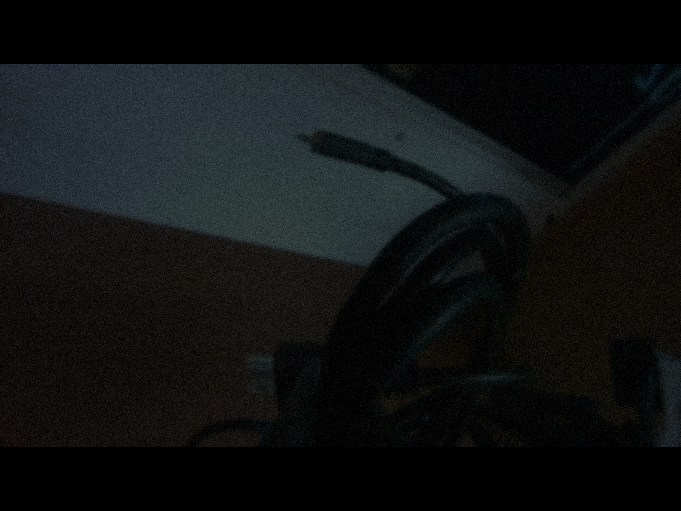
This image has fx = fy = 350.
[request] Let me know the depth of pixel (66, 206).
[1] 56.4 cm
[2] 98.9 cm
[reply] [1] 56.4 cm
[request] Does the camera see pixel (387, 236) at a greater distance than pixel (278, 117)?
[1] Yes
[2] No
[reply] [1] Yes
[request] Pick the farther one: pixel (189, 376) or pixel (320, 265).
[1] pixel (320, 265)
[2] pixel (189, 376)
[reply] [1] pixel (320, 265)
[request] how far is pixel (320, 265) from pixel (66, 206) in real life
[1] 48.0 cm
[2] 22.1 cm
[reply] [1] 48.0 cm
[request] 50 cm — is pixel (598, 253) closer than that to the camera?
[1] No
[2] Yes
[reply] [1] No
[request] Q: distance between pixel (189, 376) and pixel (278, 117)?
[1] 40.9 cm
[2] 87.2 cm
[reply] [1] 40.9 cm
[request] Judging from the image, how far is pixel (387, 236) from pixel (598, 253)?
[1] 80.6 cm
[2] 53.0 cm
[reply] [2] 53.0 cm
